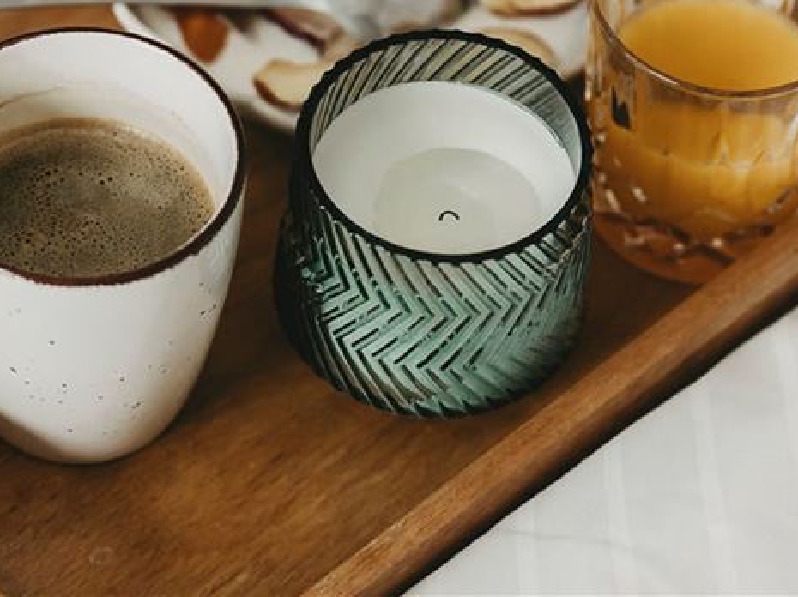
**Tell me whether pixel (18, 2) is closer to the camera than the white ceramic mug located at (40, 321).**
No.

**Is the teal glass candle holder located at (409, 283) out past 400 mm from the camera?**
Yes.

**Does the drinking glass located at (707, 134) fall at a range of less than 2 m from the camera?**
Yes.

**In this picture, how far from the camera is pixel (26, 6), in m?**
0.836 m.

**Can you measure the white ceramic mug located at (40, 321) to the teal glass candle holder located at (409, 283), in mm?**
97 mm.

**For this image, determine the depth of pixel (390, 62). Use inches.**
30.3 in.

